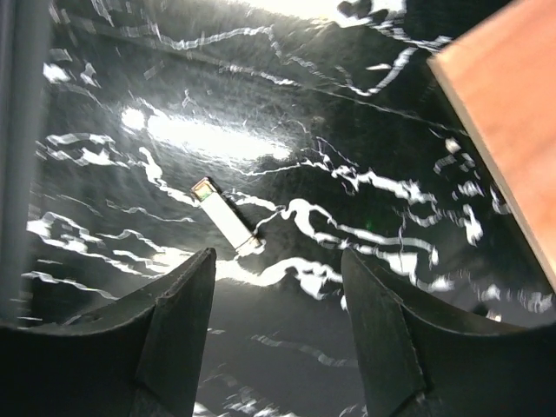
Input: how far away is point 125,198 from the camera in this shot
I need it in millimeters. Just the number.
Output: 228
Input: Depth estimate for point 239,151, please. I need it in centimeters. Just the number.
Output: 21.6
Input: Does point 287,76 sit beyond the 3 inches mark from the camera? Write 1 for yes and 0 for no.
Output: 1
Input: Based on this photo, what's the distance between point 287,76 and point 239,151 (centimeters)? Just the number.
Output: 5.4
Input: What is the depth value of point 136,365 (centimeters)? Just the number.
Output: 7.0
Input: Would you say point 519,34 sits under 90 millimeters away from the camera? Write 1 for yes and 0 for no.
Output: 0
